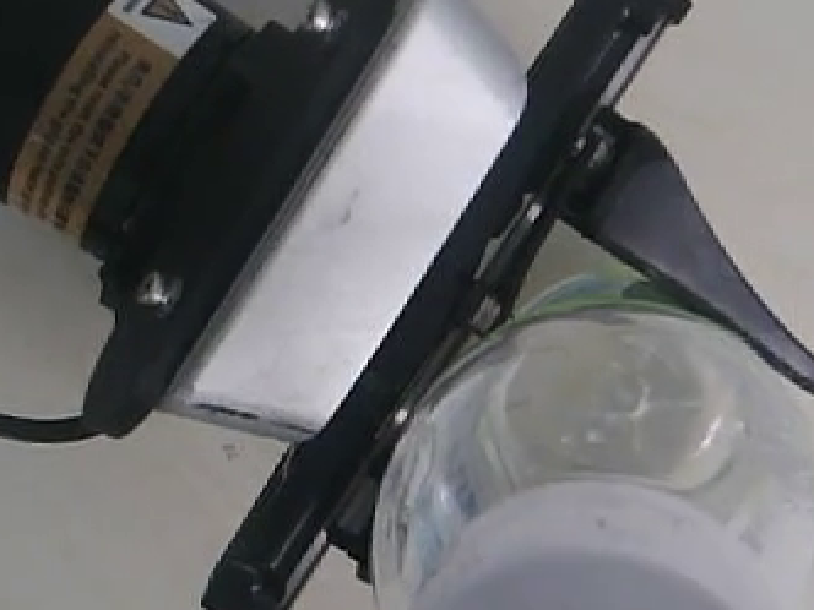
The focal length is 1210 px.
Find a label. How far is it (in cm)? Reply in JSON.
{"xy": [126, 57], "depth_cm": 23.3}
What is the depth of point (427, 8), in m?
0.176
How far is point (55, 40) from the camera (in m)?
0.231
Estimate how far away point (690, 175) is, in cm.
34.6
